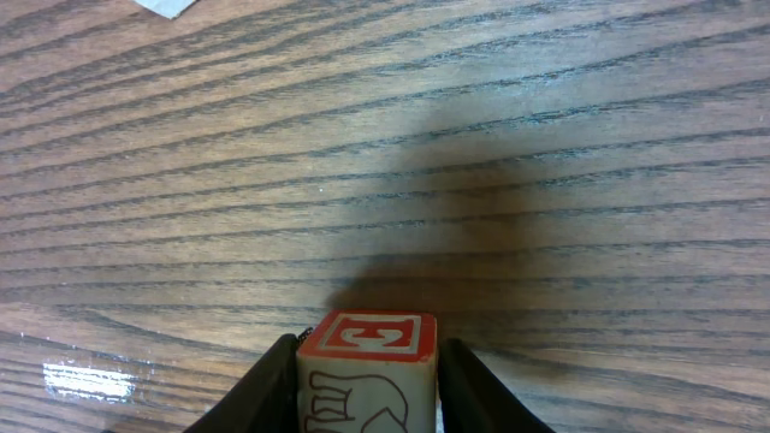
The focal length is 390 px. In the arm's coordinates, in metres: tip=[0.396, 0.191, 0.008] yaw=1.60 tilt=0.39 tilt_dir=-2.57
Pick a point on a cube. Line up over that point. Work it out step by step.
Cube: at (367, 353)
Going straight down, the gripper lands at: (380, 358)
Offset right in the picture ~ 0.000 m
Offset up in the picture ~ 0.007 m
Picture right, in the arm's axes = (cos(yaw), sin(yaw)) = (cos(1.60), sin(1.60)) = (-0.029, 1.000)
Picture up, in the arm's axes = (-sin(yaw), cos(yaw)) = (-1.000, -0.029)
Move = offset right * picture right + offset up * picture up = 0.000 * (-0.029, 1.000) + 0.007 * (-1.000, -0.029) = (-0.007, 0.000) m
New position = tip + move = (0.396, 0.191) + (-0.007, 0.000) = (0.389, 0.191) m
Distance to move = sqrt((-0.007)**2 + 0.000**2) = 0.007 m
Lined up to begin with (within 0.02 m)? 0.007 < 0.02, so yes
